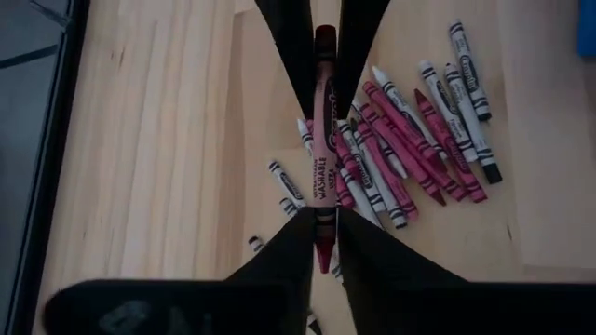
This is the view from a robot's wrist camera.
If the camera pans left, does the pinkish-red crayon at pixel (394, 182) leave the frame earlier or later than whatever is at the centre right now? earlier
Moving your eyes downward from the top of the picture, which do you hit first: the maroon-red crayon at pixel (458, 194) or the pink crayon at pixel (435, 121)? the pink crayon
